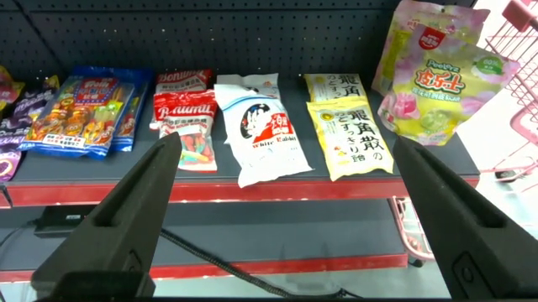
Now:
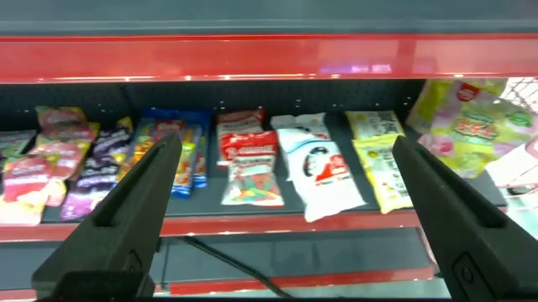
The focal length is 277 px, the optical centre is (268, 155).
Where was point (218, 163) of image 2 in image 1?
[150, 125]
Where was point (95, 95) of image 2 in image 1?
[14, 48]
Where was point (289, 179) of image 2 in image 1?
[226, 141]
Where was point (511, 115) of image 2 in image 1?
[479, 62]
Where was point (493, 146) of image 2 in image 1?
[461, 102]
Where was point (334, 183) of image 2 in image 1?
[273, 144]
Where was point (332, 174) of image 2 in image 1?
[273, 134]
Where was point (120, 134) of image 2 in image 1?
[46, 95]
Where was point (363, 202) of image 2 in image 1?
[309, 168]
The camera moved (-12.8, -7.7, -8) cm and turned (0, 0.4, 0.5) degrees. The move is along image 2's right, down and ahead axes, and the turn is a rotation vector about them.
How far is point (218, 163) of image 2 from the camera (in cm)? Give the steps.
In image 1: (150, 125)
Lens distortion: small
With the camera's turn undone = (150, 125) rotated by (0, -0.4, -0.5) degrees = (147, 126)
Disparity in x = 147 - 218 = -71 px
Pixels from centre = 147 - 268 = -121 px
Depth = (focal length * move right - pixels from centre * move ahead) / disparity = (277 * (-12.8) - (-121) * (-8)) / (-71) = (-3545.6 - 968) / (-71) = -4513.6 / (-71) = 63.6 cm
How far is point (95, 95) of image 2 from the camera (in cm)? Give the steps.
In image 1: (14, 48)
Lens distortion: small
With the camera's turn undone = (14, 48) rotated by (0, -0.4, -0.5) degrees = (9, 50)
Disparity in x = 9 - 95 = -86 px
Pixels from centre = 9 - 268 = -259 px
Depth = (focal length * move right - pixels from centre * move ahead) / disparity = (277 * (-12.8) - (-259) * (-8)) / (-86) = (-3545.6 - 2072) / (-86) = -5617.6 / (-86) = 65.3 cm
